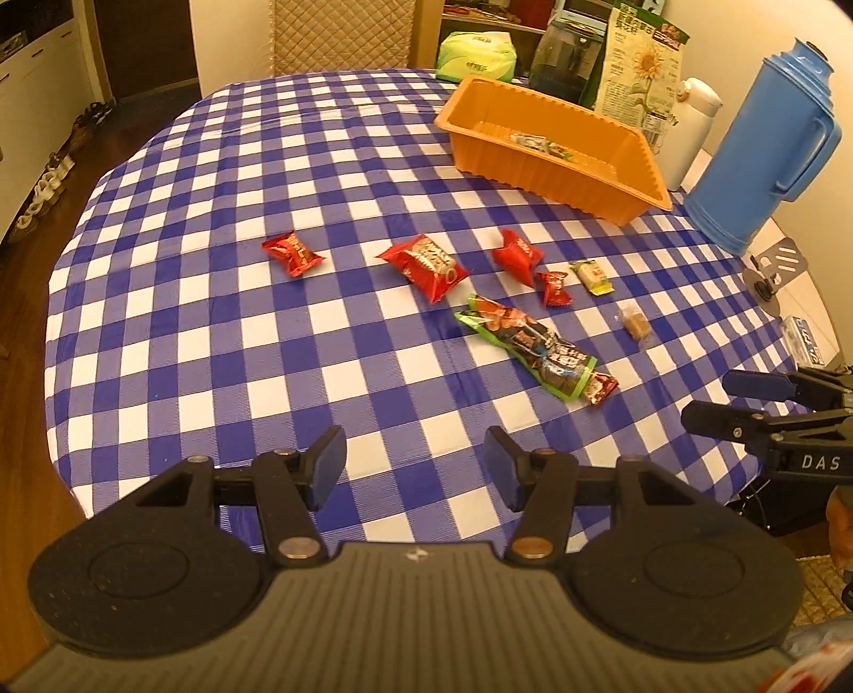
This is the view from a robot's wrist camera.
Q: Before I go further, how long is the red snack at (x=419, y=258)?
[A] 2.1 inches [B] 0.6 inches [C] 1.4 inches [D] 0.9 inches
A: A
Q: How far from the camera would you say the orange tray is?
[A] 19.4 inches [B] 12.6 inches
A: A
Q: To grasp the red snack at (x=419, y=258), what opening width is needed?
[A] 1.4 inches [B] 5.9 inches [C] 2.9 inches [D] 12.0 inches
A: A
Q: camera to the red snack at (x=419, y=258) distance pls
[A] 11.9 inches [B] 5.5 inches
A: A
